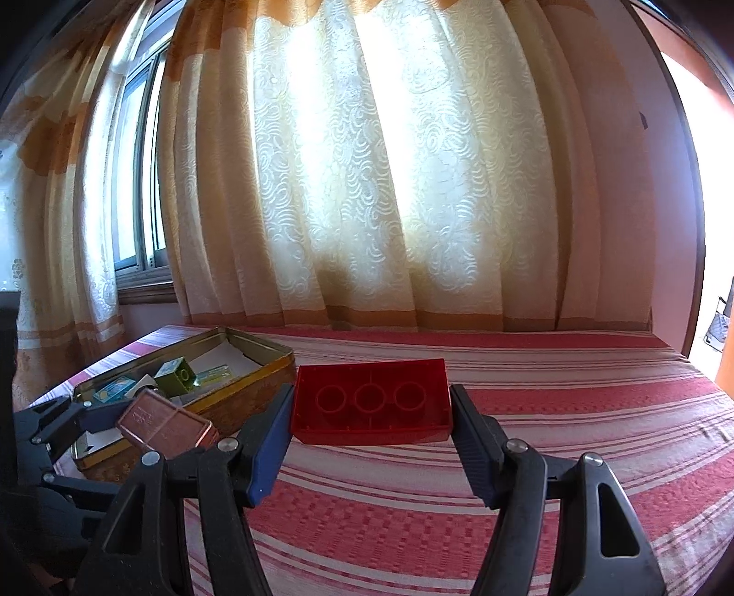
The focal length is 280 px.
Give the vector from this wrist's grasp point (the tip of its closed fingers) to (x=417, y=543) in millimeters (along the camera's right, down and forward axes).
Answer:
(29, 110, 7)

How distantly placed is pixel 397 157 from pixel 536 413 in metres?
0.413

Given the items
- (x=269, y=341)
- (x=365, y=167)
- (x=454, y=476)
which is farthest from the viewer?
(x=365, y=167)

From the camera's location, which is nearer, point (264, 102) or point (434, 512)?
point (434, 512)

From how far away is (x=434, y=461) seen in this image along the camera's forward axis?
20.9cm

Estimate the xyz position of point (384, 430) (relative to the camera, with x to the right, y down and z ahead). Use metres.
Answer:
(0.005, 0.042, 0.097)

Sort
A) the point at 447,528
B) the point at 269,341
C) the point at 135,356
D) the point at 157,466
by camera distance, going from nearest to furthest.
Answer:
1. the point at 157,466
2. the point at 447,528
3. the point at 269,341
4. the point at 135,356

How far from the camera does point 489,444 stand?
0.073 metres

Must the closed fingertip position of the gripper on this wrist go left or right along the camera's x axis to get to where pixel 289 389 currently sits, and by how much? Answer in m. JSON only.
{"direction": "left", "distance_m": 0.033}

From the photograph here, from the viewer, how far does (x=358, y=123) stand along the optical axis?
367 mm

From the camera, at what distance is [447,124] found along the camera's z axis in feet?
1.129

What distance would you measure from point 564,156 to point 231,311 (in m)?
0.703

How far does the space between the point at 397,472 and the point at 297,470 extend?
0.274ft

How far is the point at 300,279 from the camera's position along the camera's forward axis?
0.492 m

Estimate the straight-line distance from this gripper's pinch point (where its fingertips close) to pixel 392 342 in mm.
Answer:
326

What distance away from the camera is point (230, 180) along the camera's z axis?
445 millimetres

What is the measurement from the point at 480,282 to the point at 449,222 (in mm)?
109

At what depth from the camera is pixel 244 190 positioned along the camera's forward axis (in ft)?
1.473

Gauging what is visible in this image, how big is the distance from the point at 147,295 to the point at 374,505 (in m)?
0.909

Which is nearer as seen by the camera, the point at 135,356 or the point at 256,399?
the point at 256,399

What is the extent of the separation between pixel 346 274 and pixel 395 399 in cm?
41.1

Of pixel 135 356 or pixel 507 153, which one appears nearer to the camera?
pixel 507 153

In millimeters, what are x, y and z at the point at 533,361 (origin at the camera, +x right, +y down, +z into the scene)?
(231, 64, 348)

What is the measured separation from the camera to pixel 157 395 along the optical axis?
151mm

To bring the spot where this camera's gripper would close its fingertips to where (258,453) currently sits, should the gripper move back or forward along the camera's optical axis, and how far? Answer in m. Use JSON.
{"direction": "back", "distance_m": 0.059}

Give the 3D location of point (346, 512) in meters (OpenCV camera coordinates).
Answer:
(-0.017, 0.140, 0.165)

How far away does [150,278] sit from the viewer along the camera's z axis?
0.734 m
